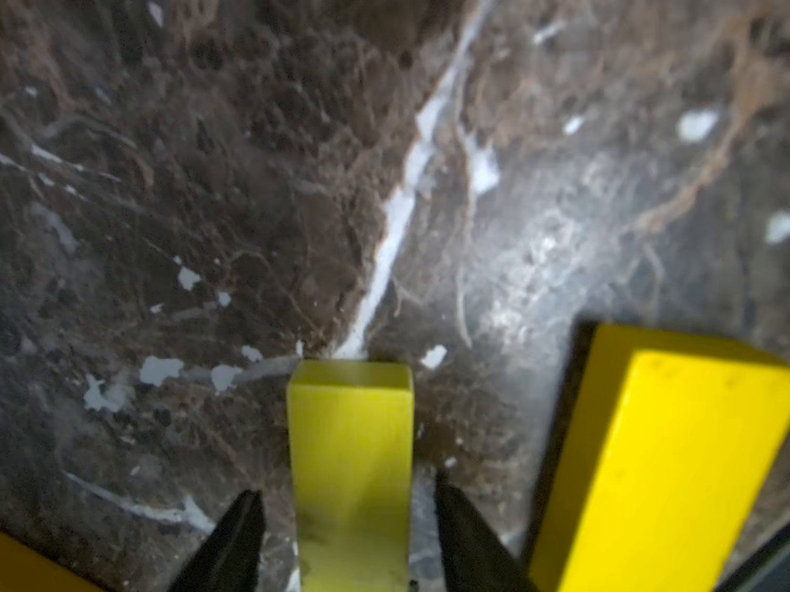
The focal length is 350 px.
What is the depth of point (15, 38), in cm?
8.4
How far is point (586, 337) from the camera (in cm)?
8.1
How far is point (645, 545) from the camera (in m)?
0.08
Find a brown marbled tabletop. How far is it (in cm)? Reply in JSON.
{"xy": [177, 190], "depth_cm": 8.7}
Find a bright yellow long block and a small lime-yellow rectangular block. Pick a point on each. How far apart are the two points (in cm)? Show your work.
Bright yellow long block: at (656, 477), depth ≈ 7.1 cm
Small lime-yellow rectangular block: at (348, 424), depth ≈ 7.8 cm
Gap across the image ≈ 6.3 cm
Depth gap = 7.8 - 7.1 = 0.7 cm
Straight-line distance = √(gap across the image² + depth gap²) = √(6.3² + 0.7²) = 6.3 cm
